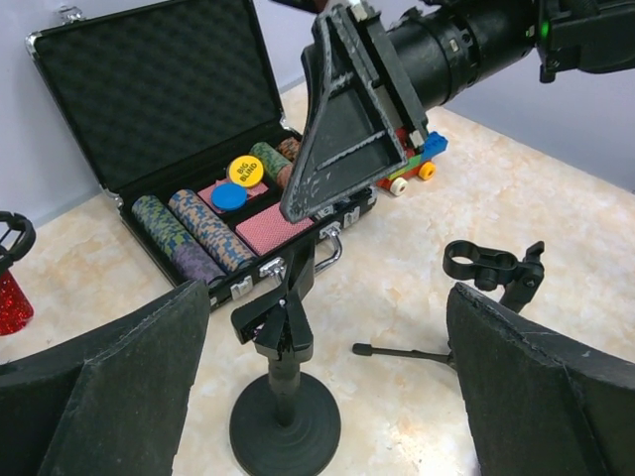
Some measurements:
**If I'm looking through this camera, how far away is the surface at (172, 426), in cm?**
Around 11.7 cm

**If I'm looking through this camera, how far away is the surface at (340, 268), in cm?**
Around 56.3 cm

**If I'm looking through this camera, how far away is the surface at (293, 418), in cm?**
Around 41.1 cm

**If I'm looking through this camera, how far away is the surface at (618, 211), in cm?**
Around 65.6 cm

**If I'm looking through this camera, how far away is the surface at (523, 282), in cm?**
Around 33.5 cm

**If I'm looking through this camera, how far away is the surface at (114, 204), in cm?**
Around 56.7 cm

